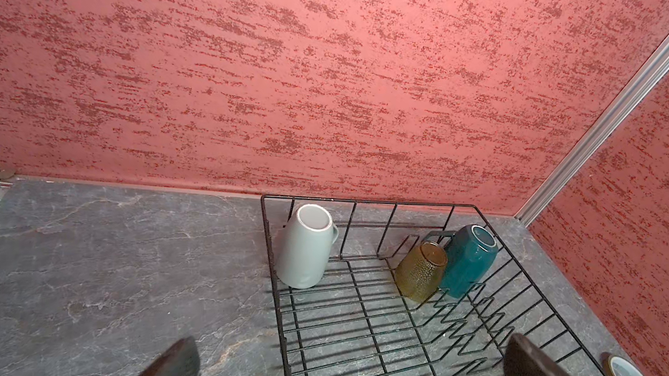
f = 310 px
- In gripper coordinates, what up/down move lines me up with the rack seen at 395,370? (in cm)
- 35 centimetres down
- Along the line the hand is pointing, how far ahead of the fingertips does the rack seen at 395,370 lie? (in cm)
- around 23 centimetres
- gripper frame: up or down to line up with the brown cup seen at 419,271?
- down
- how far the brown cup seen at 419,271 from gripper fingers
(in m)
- around 0.43 metres
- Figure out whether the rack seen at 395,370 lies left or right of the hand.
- right
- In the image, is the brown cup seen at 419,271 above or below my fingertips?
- above
